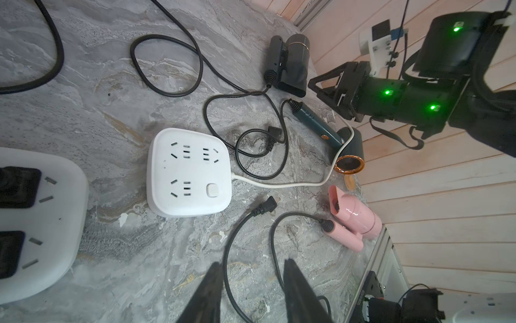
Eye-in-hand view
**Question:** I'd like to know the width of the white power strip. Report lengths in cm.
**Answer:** 9.8 centimetres

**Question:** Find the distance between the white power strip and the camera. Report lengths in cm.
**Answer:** 21.1 centimetres

